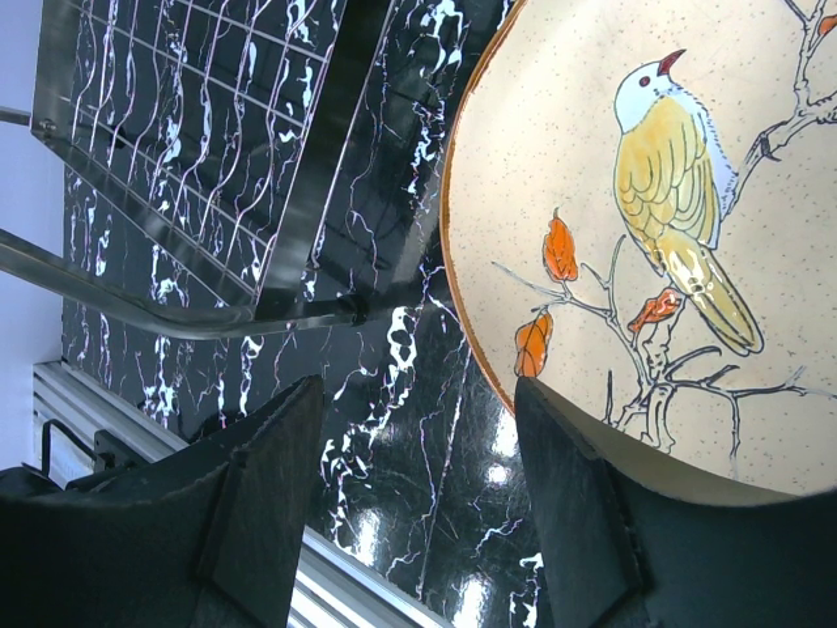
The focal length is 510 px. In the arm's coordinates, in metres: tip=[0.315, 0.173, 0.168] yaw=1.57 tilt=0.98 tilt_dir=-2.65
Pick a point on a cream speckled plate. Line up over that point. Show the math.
Cream speckled plate: pixel (641, 196)
Going straight down, the gripper lands at: (519, 359)
Gap right in the image ≈ 0.046 m
Gap up in the image ≈ 0.060 m
Image right, in the arm's axes = (cos(yaw), sin(yaw)) = (cos(1.57), sin(1.57)) = (0.001, 1.000)
Image up, in the arm's axes = (-sin(yaw), cos(yaw)) = (-1.000, 0.001)
Move = gap right · image right + gap up · image up = 0.046 · (0.001, 1.000) + 0.060 · (-1.000, 0.001) = (-0.060, 0.046) m
Target = tip + move = (0.315, 0.173) + (-0.060, 0.046) = (0.255, 0.219) m
Length of the move = √((-0.060)² + 0.046²) = 0.076 m
Lined up already (within 0.02 m)? 0.076 ≥ 0.02, so no
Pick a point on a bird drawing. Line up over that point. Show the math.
Bird drawing: pixel (675, 177)
Going straight down, the gripper lands at: (519, 359)
Gap right in the image ≈ 0.057 m
Gap up in the image ≈ 0.065 m
Image right, in the arm's axes = (cos(yaw), sin(yaw)) = (cos(1.57), sin(1.57)) = (0.001, 1.000)
Image up, in the arm's axes = (-sin(yaw), cos(yaw)) = (-1.000, 0.001)
Move = gap right · image right + gap up · image up = 0.057 · (0.001, 1.000) + 0.065 · (-1.000, 0.001) = (-0.065, 0.057) m
Target = tip + move = (0.315, 0.173) + (-0.065, 0.057) = (0.250, 0.230) m
Length of the move = √((-0.065)² + 0.057²) = 0.086 m
Lined up already (within 0.02 m)? 0.086 ≥ 0.02, so no
